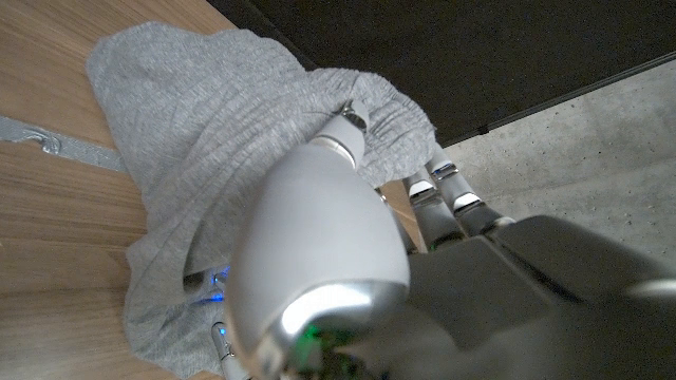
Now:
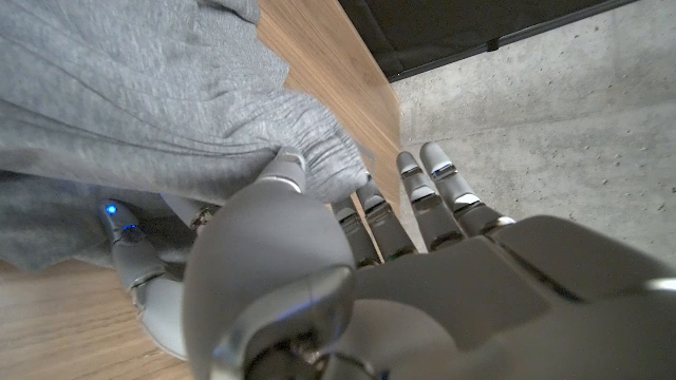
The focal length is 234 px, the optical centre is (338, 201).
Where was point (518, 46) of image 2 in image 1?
[506, 125]
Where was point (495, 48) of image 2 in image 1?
[486, 131]
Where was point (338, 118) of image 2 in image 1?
hidden
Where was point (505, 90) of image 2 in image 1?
[504, 161]
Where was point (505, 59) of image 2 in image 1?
[498, 135]
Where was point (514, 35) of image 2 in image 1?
[500, 121]
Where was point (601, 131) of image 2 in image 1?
[604, 192]
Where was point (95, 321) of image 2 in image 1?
out of view
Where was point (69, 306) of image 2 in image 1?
out of view
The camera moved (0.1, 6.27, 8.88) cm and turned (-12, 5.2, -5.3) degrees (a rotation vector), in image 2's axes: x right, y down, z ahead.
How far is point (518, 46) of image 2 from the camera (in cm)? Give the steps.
In image 1: (506, 125)
Lens distortion: small, but non-square pixels can throw off triangulation
Depth by eye ≈ 64.0 cm
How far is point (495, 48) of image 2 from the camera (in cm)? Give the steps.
In image 1: (486, 131)
Lens distortion: small, but non-square pixels can throw off triangulation
Depth by eye ≈ 59.1 cm
